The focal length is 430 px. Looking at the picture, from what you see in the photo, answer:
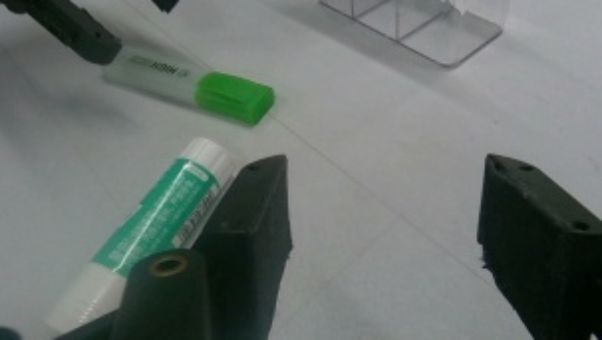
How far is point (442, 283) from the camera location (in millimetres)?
171

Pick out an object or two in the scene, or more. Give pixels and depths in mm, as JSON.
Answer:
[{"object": "highlighter", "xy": [189, 80], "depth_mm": 259}, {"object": "glue stick", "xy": [150, 225], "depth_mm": 183}]

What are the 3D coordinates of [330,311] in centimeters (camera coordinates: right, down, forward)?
(1.2, 5.6, 17.2)

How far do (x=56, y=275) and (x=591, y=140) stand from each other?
0.858 ft

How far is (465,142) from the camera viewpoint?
214 millimetres

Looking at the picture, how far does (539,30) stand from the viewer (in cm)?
26.1

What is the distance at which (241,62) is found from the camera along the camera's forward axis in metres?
0.287

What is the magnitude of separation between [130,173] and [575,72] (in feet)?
0.836

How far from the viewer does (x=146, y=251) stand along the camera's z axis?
0.588 feet

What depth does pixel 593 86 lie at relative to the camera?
0.224 metres

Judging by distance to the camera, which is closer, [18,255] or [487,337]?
[487,337]

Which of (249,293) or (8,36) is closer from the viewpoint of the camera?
(249,293)

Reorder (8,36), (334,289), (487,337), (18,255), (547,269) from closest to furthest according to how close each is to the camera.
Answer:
(547,269)
(487,337)
(334,289)
(18,255)
(8,36)

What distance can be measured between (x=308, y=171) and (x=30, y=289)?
0.438 ft

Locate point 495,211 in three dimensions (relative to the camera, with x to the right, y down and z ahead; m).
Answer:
(0.042, 0.009, 0.088)

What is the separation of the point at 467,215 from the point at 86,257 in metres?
0.175

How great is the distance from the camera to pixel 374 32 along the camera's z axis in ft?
0.939

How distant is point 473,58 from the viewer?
9.98 inches
